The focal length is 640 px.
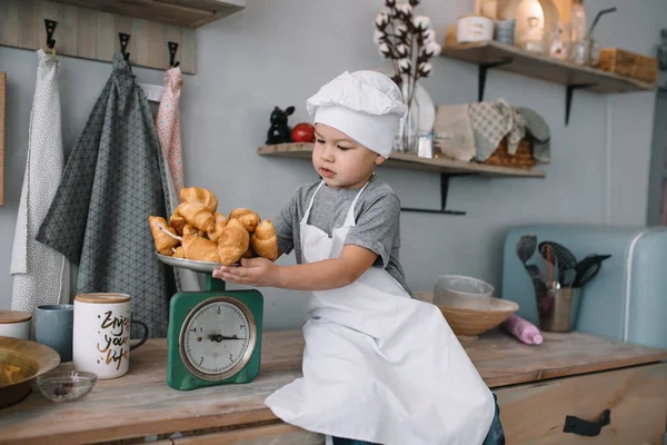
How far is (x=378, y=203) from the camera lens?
1.42m

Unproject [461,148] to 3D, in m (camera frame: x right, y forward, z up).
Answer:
(0.45, 2.24, 0.26)

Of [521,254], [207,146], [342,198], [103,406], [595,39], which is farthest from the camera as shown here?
[595,39]

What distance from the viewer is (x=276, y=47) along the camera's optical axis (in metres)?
2.01

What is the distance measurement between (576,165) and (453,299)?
4.37 feet

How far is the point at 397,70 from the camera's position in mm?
2121

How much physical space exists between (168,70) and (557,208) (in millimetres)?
1873

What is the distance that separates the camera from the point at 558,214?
289 centimetres

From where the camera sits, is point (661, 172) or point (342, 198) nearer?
point (342, 198)

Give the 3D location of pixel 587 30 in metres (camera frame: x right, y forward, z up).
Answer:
(1.12, 2.84, 0.85)

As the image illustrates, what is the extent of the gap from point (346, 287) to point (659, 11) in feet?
9.17

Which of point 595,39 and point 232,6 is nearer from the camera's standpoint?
point 232,6

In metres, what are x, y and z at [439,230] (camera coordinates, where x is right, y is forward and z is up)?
(0.40, 2.45, -0.03)

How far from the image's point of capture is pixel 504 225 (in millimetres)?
2678

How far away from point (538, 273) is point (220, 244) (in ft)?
4.58

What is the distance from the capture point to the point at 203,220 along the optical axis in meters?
1.21

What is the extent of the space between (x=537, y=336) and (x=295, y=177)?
0.89 meters

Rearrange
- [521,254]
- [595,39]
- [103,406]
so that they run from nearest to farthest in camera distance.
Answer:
[103,406], [521,254], [595,39]

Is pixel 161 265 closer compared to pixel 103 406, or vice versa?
pixel 103 406

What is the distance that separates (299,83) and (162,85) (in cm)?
46

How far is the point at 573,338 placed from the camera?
207 cm

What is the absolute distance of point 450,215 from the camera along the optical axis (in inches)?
97.6

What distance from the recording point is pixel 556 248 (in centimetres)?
217
